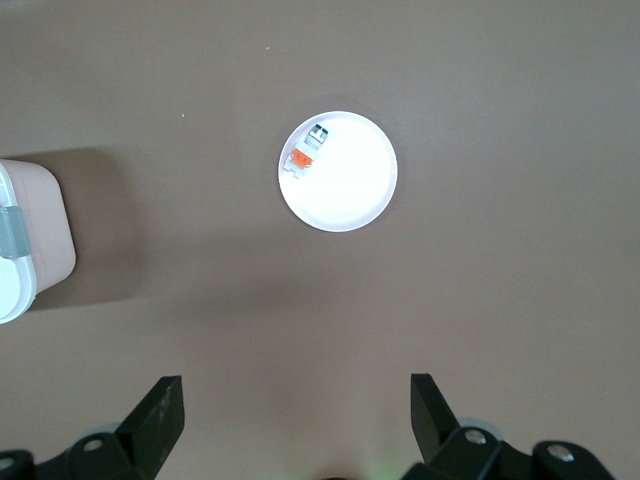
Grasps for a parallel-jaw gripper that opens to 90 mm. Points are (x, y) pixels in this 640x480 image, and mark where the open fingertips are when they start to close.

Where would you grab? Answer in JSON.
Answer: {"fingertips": [[306, 116], [313, 175]]}

